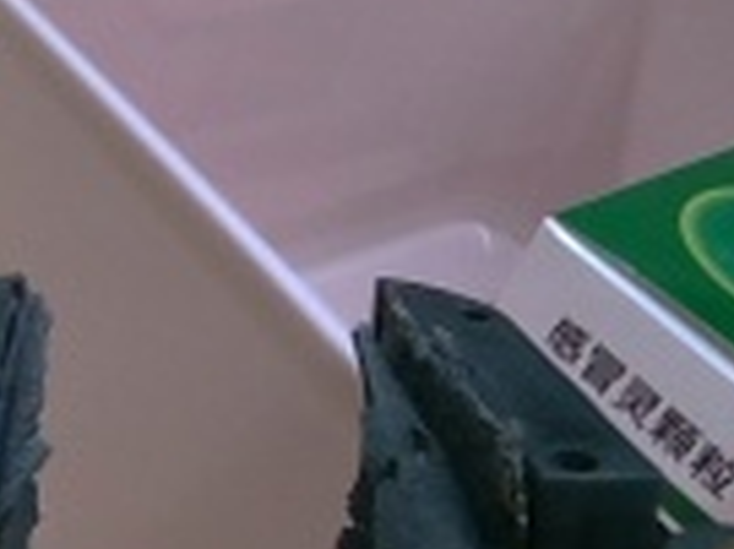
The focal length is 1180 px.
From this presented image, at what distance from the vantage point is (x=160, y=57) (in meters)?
0.244

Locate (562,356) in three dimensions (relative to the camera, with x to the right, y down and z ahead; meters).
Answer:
(0.039, 0.017, 0.263)

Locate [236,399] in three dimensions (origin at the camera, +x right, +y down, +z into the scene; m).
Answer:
(-0.017, 0.016, 0.152)

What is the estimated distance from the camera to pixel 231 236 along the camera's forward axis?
142 millimetres

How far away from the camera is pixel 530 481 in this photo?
80 mm

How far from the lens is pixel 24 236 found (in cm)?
18.2

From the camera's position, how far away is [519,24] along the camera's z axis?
32.2cm

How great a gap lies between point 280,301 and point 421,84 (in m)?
0.186

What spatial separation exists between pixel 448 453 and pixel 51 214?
99mm

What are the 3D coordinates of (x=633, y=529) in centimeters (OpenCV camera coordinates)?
(1.7, 1.7, 8.1)

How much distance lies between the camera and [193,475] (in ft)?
0.542

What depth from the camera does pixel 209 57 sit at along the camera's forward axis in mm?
255

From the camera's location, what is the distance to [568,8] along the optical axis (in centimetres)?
32.7

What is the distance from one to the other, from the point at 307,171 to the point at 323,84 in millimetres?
28

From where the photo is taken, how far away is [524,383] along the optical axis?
93mm

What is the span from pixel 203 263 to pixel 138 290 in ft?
0.059
